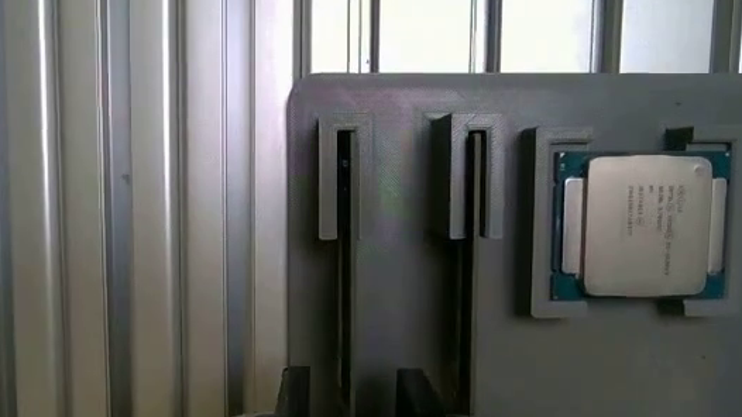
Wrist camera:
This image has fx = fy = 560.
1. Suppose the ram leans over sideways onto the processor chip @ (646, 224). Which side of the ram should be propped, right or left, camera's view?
Right
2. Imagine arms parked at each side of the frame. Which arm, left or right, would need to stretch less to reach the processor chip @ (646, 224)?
Right
